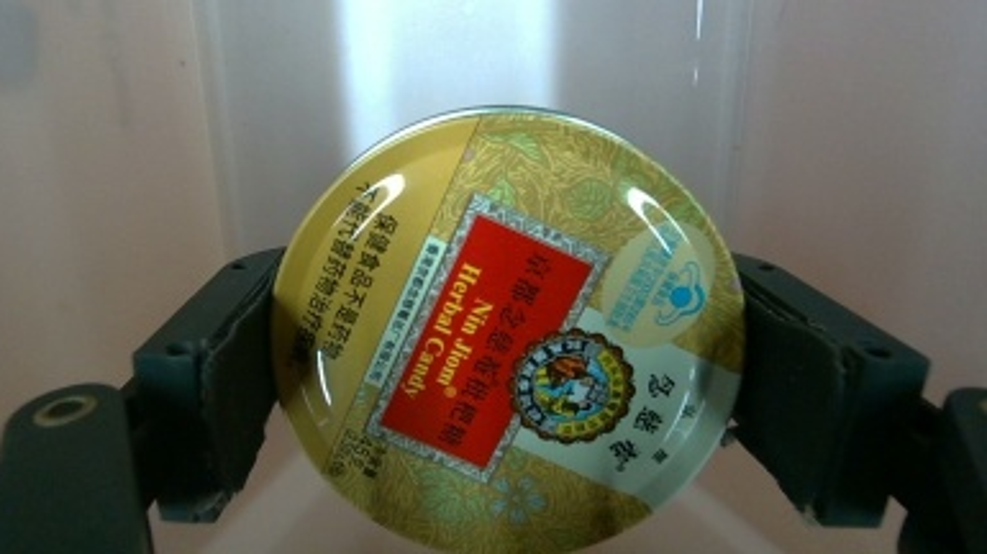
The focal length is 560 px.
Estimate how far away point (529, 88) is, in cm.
14.7
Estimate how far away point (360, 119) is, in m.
0.15
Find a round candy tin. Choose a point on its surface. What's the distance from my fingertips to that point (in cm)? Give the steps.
Where the fingertips would meet: at (486, 278), depth ≈ 11.2 cm
Round candy tin: at (508, 329), depth ≈ 6.9 cm
Forward = object depth - fingertip depth = 6.9 - 11.2 = -4.3 cm
Right of the fingertips ≈ -0.1 cm
Down from the fingertips ≈ 0.4 cm
Straight-line distance = √(forward² + right² + down²) = √((-4.3)² + (-0.1)² + 0.4²) = 4.3 cm
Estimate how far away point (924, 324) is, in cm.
16.0
